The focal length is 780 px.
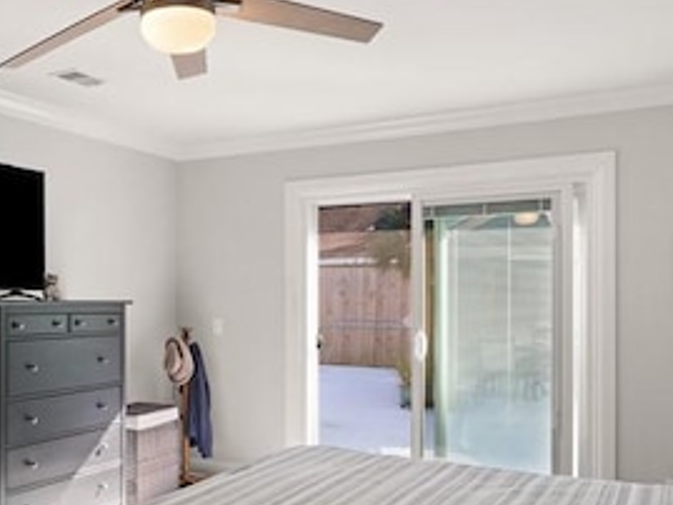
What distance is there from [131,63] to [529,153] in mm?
2415

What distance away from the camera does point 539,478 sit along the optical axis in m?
2.93

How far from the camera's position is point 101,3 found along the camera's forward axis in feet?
9.87

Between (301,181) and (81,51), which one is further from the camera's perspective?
(301,181)

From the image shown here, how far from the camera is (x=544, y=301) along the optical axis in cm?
493

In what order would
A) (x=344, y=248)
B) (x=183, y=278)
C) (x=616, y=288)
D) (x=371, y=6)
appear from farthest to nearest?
1. (x=344, y=248)
2. (x=183, y=278)
3. (x=616, y=288)
4. (x=371, y=6)

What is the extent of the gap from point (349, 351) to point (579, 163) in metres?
4.14

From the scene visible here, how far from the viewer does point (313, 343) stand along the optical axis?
18.2 feet

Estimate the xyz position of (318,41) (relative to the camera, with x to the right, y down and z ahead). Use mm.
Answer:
(-102, -916, 3587)

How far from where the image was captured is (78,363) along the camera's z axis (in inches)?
156

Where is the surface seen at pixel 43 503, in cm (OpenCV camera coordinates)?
(-149, 128, 368)

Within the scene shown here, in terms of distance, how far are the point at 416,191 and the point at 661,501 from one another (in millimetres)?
2869

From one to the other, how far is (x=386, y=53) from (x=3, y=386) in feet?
7.83

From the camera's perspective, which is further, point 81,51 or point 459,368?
point 459,368

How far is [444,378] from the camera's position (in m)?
5.12

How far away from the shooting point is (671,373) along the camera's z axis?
4.55 metres

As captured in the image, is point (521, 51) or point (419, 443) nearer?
point (521, 51)

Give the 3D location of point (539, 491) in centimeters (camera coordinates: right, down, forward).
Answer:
(67, 82, 273)

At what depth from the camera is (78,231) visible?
478 cm

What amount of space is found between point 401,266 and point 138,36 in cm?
492

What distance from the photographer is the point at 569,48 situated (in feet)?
12.8

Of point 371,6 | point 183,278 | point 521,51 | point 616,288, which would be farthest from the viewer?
point 183,278

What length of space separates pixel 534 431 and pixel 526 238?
1.16 metres
